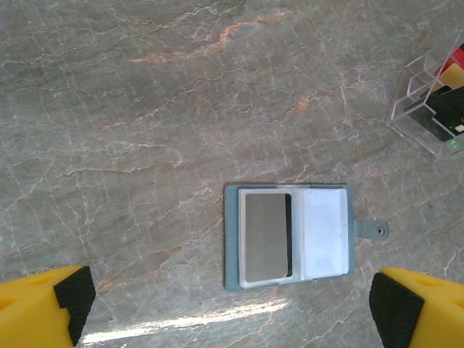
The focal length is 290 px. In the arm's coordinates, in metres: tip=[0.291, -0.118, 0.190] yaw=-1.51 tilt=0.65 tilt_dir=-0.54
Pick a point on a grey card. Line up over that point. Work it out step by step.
Grey card: at (264, 238)
Spot straight below the gripper: (156, 227)
Error right in the image: about 0.105 m
Error up in the image: about -0.015 m
Image right, in the arm's axes = (cos(yaw), sin(yaw)) = (cos(-1.51), sin(-1.51)) = (0.061, -0.998)
Image up, in the arm's axes = (-sin(yaw), cos(yaw)) = (0.998, 0.061)
Move = error right * image right + error up * image up = 0.105 * (0.061, -0.998) + (-0.015) * (0.998, 0.061) = (-0.009, -0.106) m
Target = tip + move = (0.291, -0.118) + (-0.009, -0.106) = (0.282, -0.224) m
Length of the move = sqrt((-0.009)^2 + (-0.106)^2) = 0.106 m
Lined up before the move (within 0.02 m)? 0.106 >= 0.02, so no
